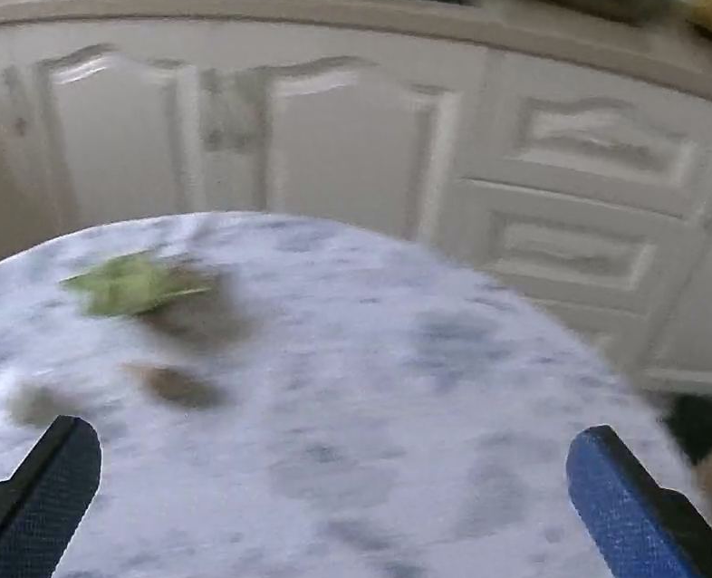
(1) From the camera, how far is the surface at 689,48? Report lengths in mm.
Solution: About 911 millimeters
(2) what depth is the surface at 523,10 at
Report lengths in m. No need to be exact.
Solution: About 0.89 meters
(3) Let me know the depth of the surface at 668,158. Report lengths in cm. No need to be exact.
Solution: About 88 centimeters
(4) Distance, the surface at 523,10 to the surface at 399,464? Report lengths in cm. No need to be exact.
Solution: About 86 centimeters
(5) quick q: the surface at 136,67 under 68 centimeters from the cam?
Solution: No
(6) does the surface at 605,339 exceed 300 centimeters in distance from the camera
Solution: No
